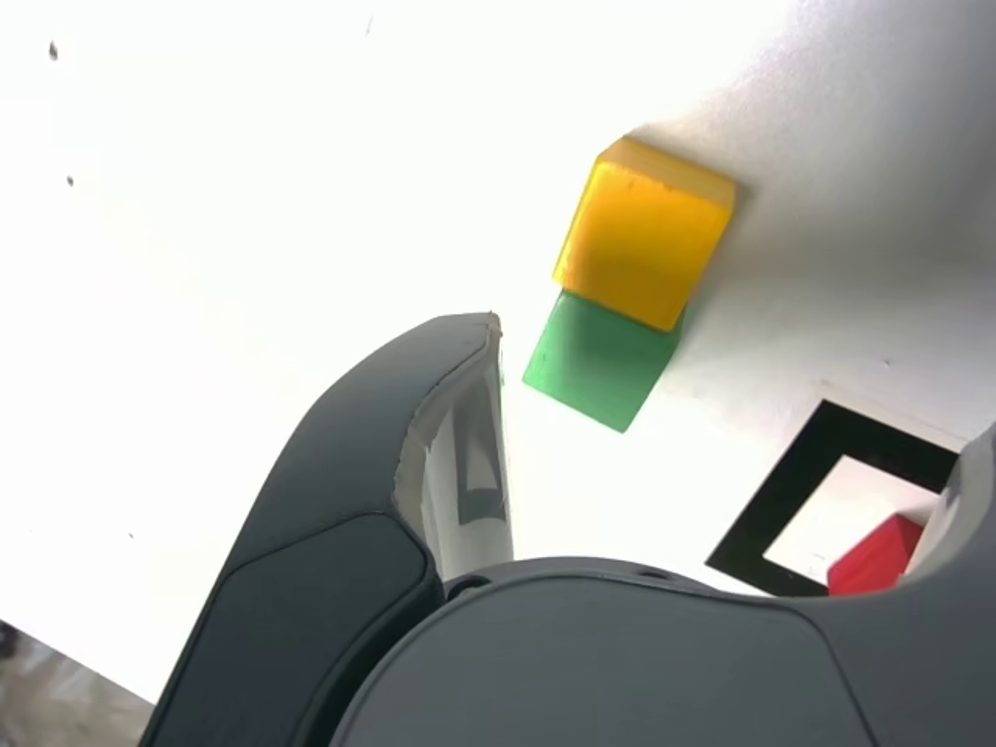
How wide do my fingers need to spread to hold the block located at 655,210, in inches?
1.6 in

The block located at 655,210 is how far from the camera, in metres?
0.170 m

